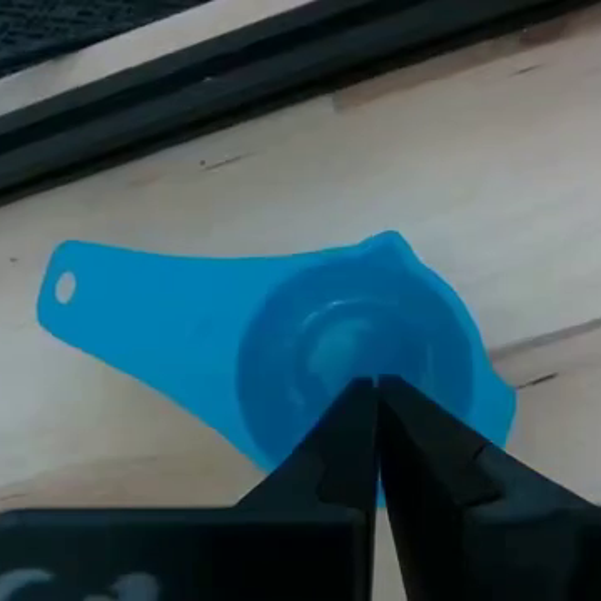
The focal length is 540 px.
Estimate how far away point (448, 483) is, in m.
0.063
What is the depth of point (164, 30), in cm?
17.7
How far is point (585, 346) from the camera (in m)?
0.163
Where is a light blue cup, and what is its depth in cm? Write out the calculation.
Pixel: (246, 334)
Edge pixels: (99, 357), (482, 347)
Span in the image = √((482 - 99)² + (357 - 347)²) = 383 px
Real span ≈ 12.6 cm
Depth = focal length · real span / span in the image = 540 · 12.6 / 383 = 17.8 cm
